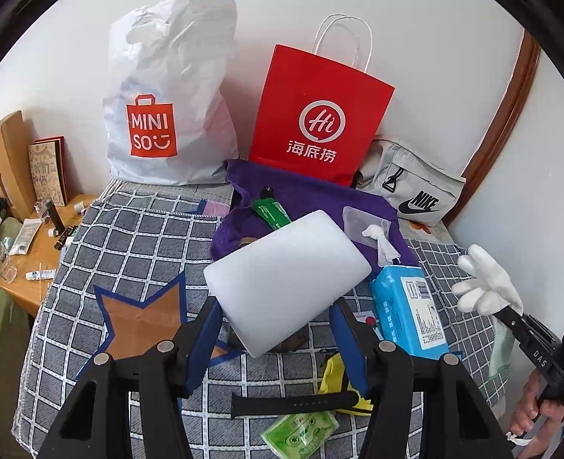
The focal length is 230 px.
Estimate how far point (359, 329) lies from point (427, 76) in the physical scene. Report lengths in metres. It's about 0.633 metres.
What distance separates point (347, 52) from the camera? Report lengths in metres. Point (347, 52) sits about 0.374 metres away.
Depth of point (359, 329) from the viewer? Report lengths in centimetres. 8.5 centimetres from the camera.
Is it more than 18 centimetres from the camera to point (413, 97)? Yes.
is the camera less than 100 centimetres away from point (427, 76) Yes.
